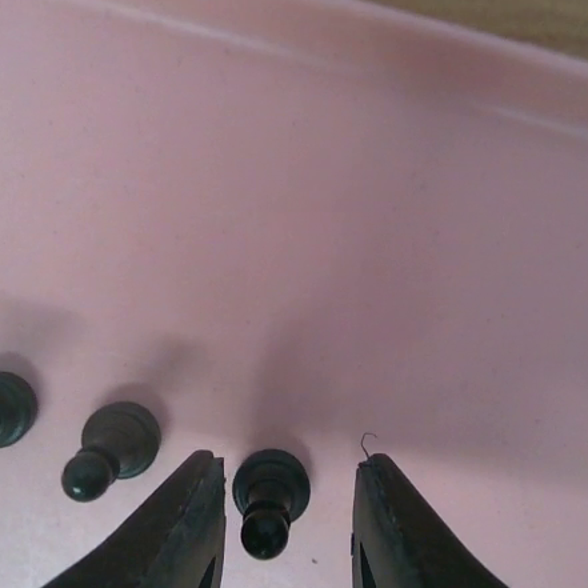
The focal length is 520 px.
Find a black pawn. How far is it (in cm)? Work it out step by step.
Position in the image: (120, 438)
Opposite edges: (89, 417), (123, 478)
Apparent size = √((123 − 89)² + (478 − 417)²) = 70 px
Physical size ≈ 1.4 cm
Distance = focal length × physical size ÷ apparent size = 520 × 1.4 ÷ 70 = 10.4 cm
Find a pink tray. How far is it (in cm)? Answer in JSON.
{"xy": [331, 218], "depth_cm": 10.3}
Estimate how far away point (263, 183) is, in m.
0.10
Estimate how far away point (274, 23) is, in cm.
9.8
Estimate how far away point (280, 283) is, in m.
0.10
